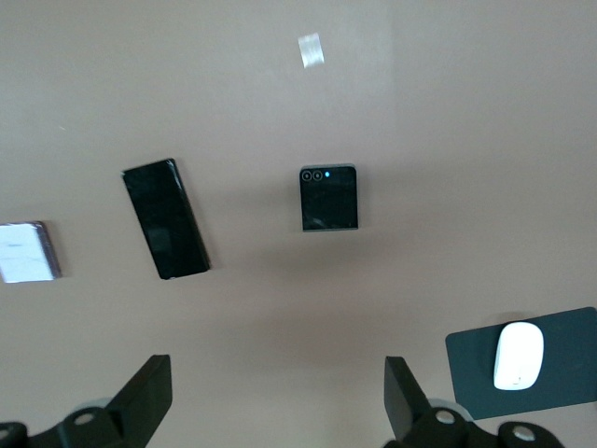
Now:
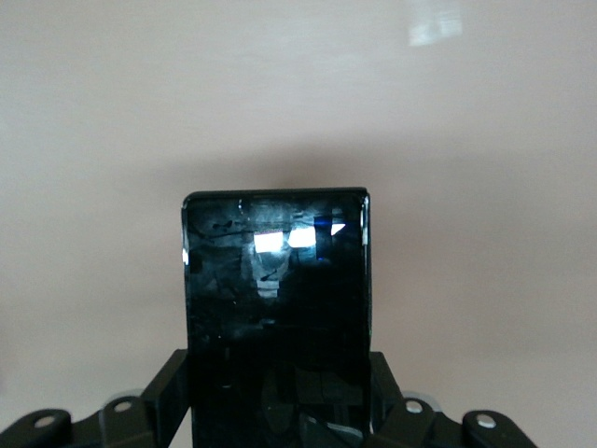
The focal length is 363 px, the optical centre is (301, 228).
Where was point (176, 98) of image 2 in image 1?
[177, 95]
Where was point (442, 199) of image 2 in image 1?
[325, 151]
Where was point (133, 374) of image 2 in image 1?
[150, 263]
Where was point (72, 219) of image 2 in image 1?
[117, 164]
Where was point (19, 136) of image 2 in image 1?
[90, 116]
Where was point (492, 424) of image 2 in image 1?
on the gripper
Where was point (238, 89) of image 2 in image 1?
[210, 90]
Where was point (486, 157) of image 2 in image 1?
[347, 127]
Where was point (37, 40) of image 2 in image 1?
[104, 64]
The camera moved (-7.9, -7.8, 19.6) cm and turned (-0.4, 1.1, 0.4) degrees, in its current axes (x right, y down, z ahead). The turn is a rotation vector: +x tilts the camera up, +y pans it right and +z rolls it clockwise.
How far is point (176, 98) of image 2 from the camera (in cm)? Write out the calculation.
Same point in image 1: (177, 95)
Lens distortion: small
With the camera's turn undone = (177, 95) rotated by (0.4, -1.1, -0.4) degrees = (168, 92)
Parallax in x = 168 - 176 = -8 px, too small to triangulate
Estimated depth ≈ 23.8 cm
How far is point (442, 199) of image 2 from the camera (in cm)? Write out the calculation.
Same point in image 1: (325, 151)
Lens distortion: small
With the camera's turn undone = (325, 151) rotated by (0.4, -1.1, -0.4) degrees = (317, 148)
Parallax in x = 317 - 442 = -125 px
Pixels from centre = 317 - 301 = 16 px
Depth = (focal length * move right - pixels from centre * move ahead) / parallax = (363 * (-7.9) - 16 * 19.6) / (-125) = (-2867.7 - 313.6) / (-125) = -3181.3 / (-125) = 25.5 cm
